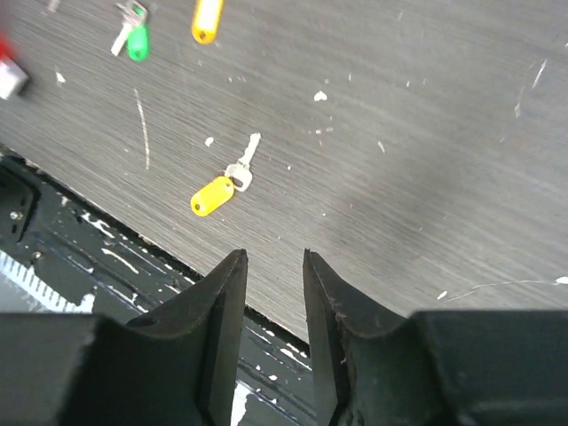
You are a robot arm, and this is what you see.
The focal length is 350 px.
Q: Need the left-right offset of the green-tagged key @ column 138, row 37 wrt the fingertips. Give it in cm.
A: 13.1 left
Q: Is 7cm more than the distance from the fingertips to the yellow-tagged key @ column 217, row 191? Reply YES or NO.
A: NO
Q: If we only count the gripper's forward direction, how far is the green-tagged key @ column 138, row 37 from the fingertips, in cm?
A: 25.9
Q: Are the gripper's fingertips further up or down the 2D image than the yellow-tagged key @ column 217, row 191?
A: down
